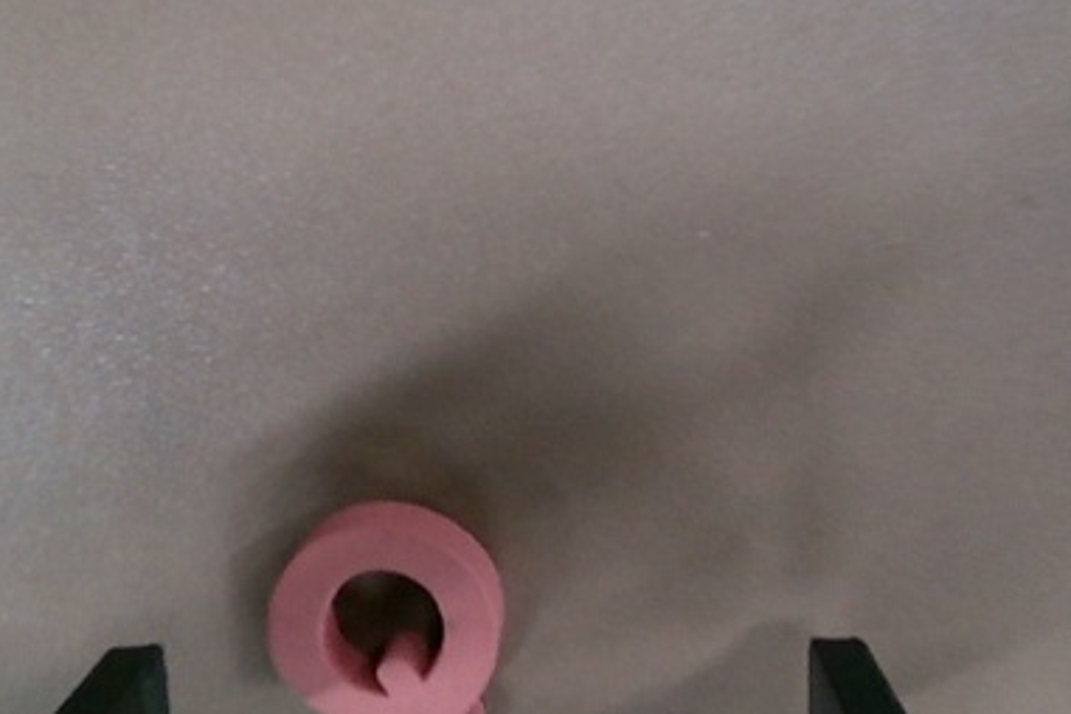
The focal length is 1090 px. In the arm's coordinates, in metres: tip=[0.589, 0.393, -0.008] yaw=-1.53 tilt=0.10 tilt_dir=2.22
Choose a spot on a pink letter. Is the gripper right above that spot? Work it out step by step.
Pink letter: pixel (389, 633)
Where the gripper would land: (488, 661)
Gap right in the picture ≈ -0.014 m
Gap up in the picture ≈ 0.006 m
Picture right, in the arm's axes = (cos(yaw), sin(yaw)) = (cos(-1.53), sin(-1.53)) = (0.041, -0.999)
Picture up, in the arm's axes = (-sin(yaw), cos(yaw)) = (0.999, 0.041)
Move = gap right · picture right + gap up · picture up = -0.014 · (0.041, -0.999) + 0.006 · (0.999, 0.041) = (0.005, 0.014) m
Goal = tip + move = (0.589, 0.393) + (0.005, 0.014) = (0.594, 0.407) m
Length of the move = √(0.005² + 0.014²) = 0.015 m
Lined up (within 0.02 m)? 0.015 < 0.02, so yes
